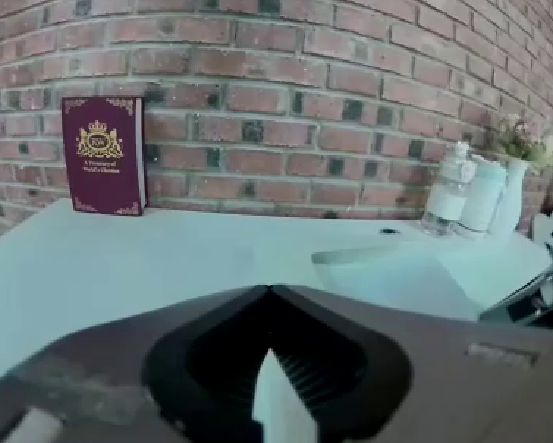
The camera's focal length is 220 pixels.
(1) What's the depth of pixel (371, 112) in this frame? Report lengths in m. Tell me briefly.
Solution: In this image, the depth of pixel (371, 112) is roughly 0.384 m.
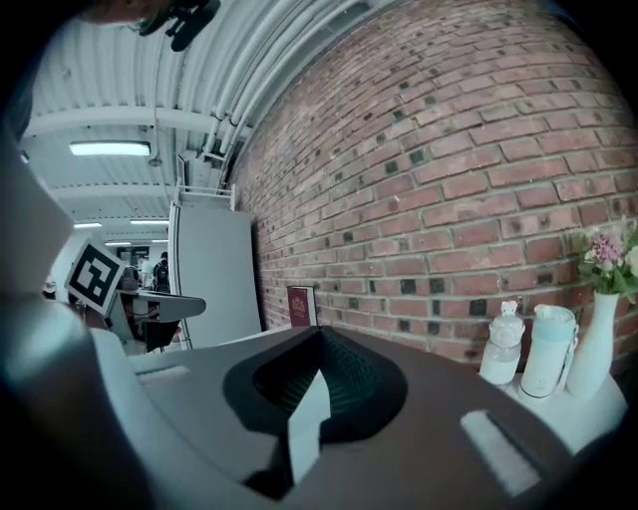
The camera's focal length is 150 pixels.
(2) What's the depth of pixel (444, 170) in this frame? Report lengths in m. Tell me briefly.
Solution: In this image, the depth of pixel (444, 170) is roughly 0.285 m.
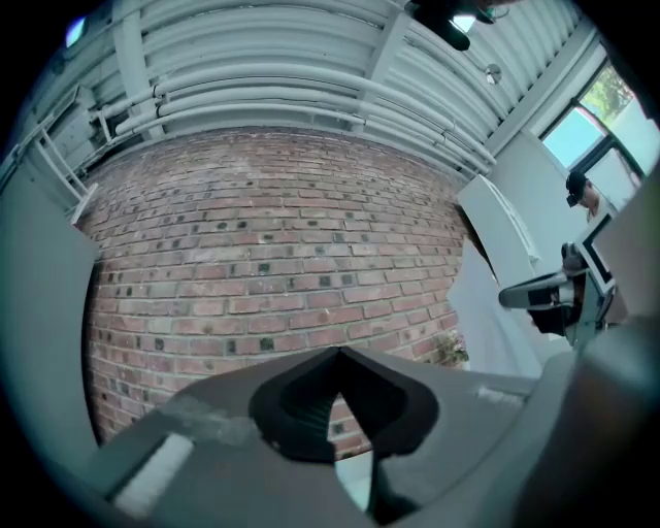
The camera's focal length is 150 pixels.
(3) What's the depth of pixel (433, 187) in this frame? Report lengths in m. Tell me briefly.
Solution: In this image, the depth of pixel (433, 187) is roughly 1.017 m.
